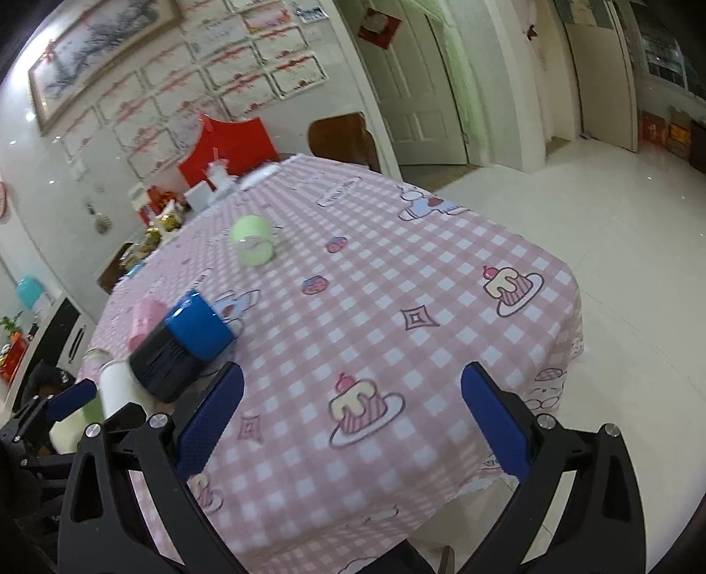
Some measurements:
**From this vantage point, how far off is the point at <519, 457>, in cm? Use a full sentence.**
In this image, the depth of the point at <519, 457> is roughly 5.9 centimeters.

**How much more distant than the point at <302, 455> is the point at <194, 336>, in cm? Use a full sentence.**
Subtracting the depth of the point at <302, 455> from that of the point at <194, 336> gives 6.1 centimeters.

**How far apart, point to point, are the point at <471, 96> and the point at <194, 336>, in cm? Use a full sentence.**
The estimated distance from the point at <194, 336> to the point at <471, 96> is 219.7 centimeters.

**how far between the point at <302, 455> and the point at <529, 212>
Answer in cm. Use a full sentence.**
The direct distance between the point at <302, 455> and the point at <529, 212> works out to 166.6 centimeters.

**For this image, determine the depth of the point at <529, 212>. Answer in cm. Use a full sentence.**
From the viewpoint of this photo, the point at <529, 212> is 130.3 centimeters away.

